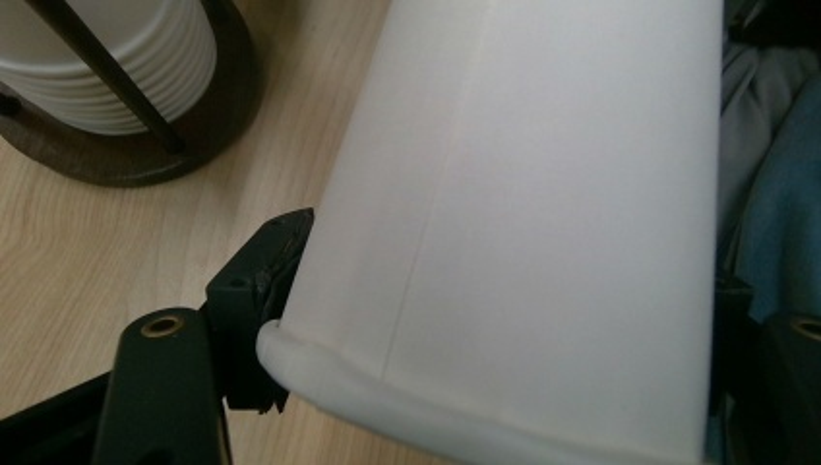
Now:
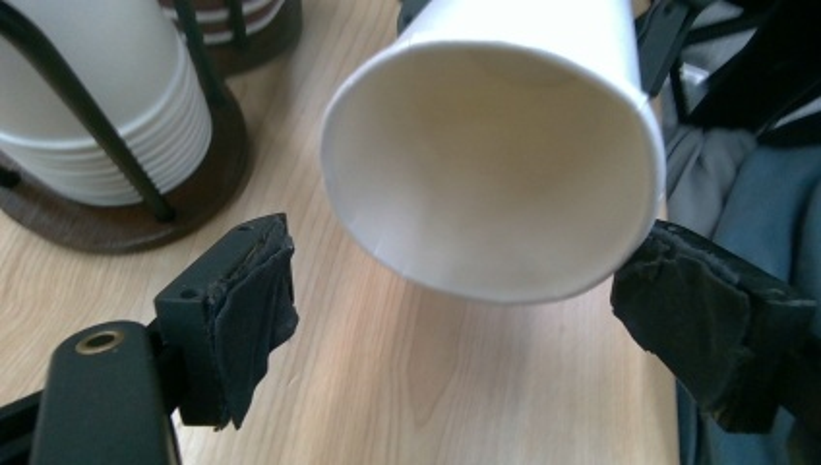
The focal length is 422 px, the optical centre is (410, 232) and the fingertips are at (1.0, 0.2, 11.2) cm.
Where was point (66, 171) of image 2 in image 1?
[64, 98]
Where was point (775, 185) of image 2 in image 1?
out of view
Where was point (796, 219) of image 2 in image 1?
out of view
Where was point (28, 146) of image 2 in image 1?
[19, 71]
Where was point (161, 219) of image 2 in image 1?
[170, 151]
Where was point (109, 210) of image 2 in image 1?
[115, 139]
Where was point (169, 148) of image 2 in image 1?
[171, 72]
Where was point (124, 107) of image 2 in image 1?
[116, 25]
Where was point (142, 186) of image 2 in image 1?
[146, 116]
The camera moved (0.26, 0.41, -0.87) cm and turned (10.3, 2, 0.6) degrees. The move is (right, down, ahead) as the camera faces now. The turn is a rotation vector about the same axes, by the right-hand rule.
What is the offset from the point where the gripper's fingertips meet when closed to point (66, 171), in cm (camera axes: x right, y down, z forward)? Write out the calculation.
Match in image 1: (64, 98)
Lens distortion: small
Corrected for the turn = (64, 98) rotated by (-10.3, -2, -0.6) degrees = (52, 179)
Shift in x = 52 − 66 = -14 px
Pixels from centre = 52 − 410 = -358 px
Depth = (focal length × move right − pixels from centre × move ahead) ÷ shift = (422 × 0.26 − (-358) × (-0.87)) ÷ (-14) = (109.72 − 311.46) ÷ (-14) = -201.74 ÷ (-14) = 14.4 cm
Right of the camera ≈ -11.9 cm
Down from the camera ≈ -2.1 cm
From the fingertips = (right, down, depth) − fingertips = (-11.9, -2.1, 14.4) − (1.0, 0.2, 11.2) = (-12.9, -2.3, 3.2) cm
Between the fingers? no
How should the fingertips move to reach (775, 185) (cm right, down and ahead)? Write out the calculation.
Match in image 1: out of view, so can't triangulate
Estimated depth ≈ 24.1 cm
Right of the camera ≈ 21.1 cm
Down from the camera ≈ -2.7 cm
From the fingertips = (right, down, depth) − fingertips = (21.1, -2.7, 24.1) − (1.0, 0.2, 11.2) = (20.1, -2.9, 12.9) cm
Between the fingers? no
